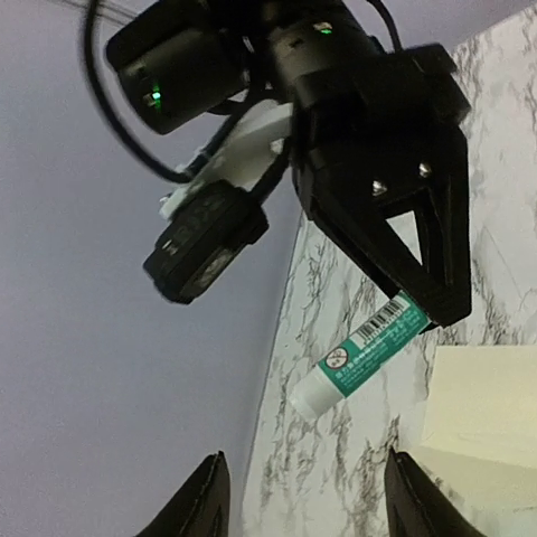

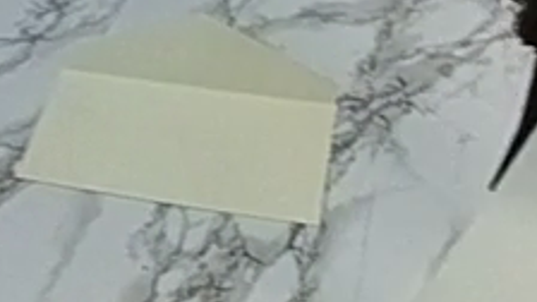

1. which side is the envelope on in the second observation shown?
Left.
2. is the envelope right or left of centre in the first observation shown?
Right.
